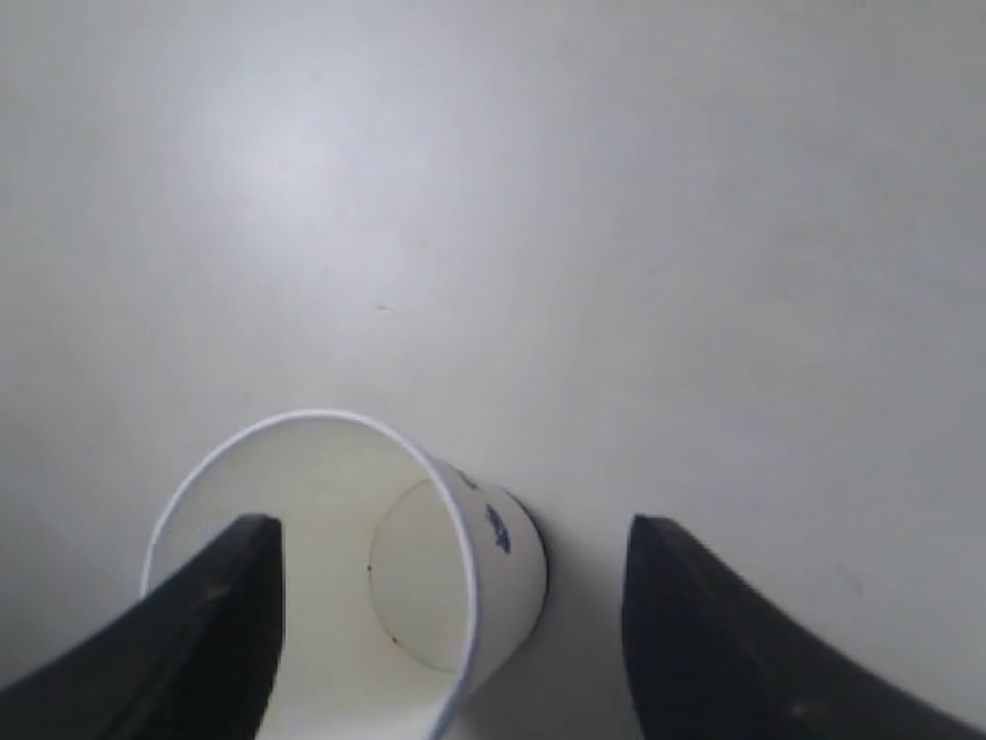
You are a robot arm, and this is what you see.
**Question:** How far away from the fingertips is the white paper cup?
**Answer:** roughly 4.5 inches

